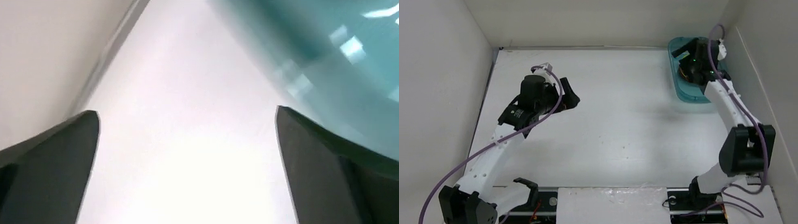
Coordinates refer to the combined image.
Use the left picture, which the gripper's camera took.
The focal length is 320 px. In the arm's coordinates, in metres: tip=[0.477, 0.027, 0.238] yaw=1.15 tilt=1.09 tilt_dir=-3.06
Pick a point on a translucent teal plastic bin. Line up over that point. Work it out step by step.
Translucent teal plastic bin: pixel (327, 64)
Going straight down, the gripper lands at: (342, 96)
Error right in the picture ~ -0.013 m
Error up in the picture ~ 0.029 m
Picture right, in the arm's axes = (cos(yaw), sin(yaw)) = (cos(1.15), sin(1.15)) = (0.408, 0.913)
Picture up, in the arm's axes = (-sin(yaw), cos(yaw)) = (-0.913, 0.408)
Move = error right * picture right + error up * picture up = -0.013 * (0.408, 0.913) + 0.029 * (-0.913, 0.408) = (-0.032, 0.000) m
Goal = tip + move = (0.477, 0.027) + (-0.032, 0.000) = (0.445, 0.027) m
Length of the move = sqrt((-0.032)**2 + 0.000**2) = 0.032 m
Lined up before moving (within 0.02 m)? 0.032 >= 0.02, so no
